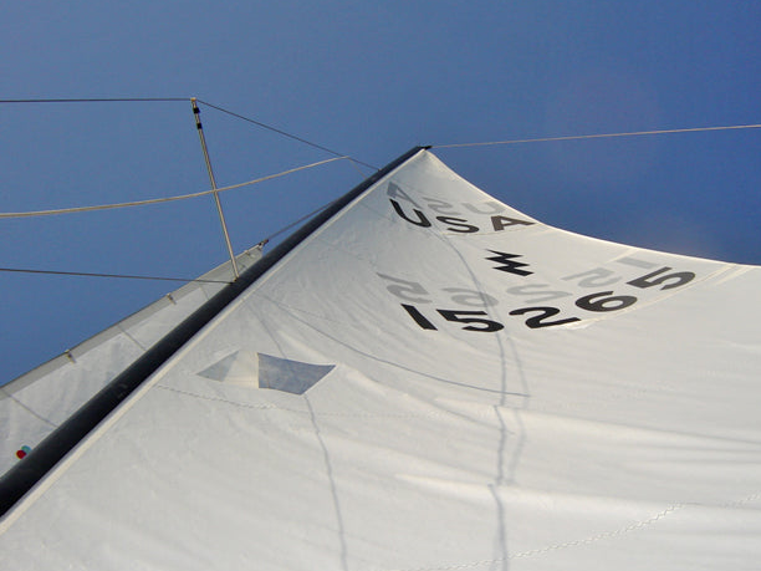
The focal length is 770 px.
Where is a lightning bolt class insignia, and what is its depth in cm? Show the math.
Position in the image: (509, 263)
Opposite edges: (489, 250), (531, 274)
Size in pixels = √((531 − 489)² + (274 − 250)²) = 48 px
Real size ≈ 25.0 cm
Distance = focal length × real size / size in pixels = 770 × 25.0 / 48 = 401.0 cm
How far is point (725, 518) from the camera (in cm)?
181.2
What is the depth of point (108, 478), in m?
1.835
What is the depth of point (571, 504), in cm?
192.0
